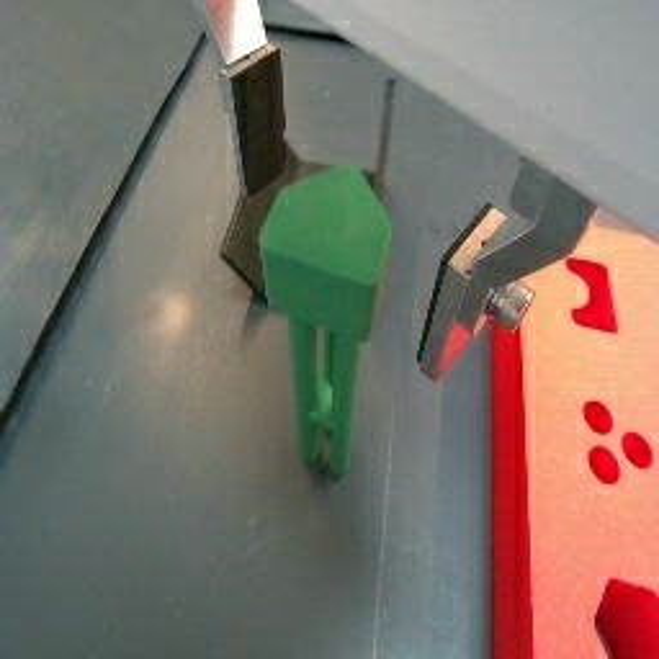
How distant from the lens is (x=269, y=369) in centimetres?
28.0

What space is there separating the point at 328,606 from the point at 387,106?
26.4 centimetres

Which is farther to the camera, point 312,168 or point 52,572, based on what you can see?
point 312,168

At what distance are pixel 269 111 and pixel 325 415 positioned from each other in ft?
0.371

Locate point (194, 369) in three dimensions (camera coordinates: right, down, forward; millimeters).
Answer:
(-89, 21, 280)

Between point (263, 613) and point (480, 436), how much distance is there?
154 millimetres

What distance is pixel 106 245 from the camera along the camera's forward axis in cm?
32.8

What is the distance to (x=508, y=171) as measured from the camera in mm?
368

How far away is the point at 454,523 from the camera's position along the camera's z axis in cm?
23.6

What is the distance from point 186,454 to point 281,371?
73mm

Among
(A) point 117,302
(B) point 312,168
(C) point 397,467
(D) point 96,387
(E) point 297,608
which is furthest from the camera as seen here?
(B) point 312,168

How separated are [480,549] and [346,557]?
77mm

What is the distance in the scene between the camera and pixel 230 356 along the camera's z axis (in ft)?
0.934

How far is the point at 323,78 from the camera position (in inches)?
16.92

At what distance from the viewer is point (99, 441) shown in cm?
25.8

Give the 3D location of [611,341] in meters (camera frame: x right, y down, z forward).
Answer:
(0.167, 0.005, 0.230)

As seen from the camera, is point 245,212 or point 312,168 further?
point 312,168

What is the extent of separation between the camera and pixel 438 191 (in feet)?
1.169

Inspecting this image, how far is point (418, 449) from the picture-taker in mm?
256

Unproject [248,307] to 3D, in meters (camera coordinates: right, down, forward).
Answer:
(-0.055, -0.012, 0.303)

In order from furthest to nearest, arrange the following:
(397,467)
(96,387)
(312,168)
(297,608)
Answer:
(312,168) → (96,387) → (397,467) → (297,608)

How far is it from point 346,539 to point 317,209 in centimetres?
15.8
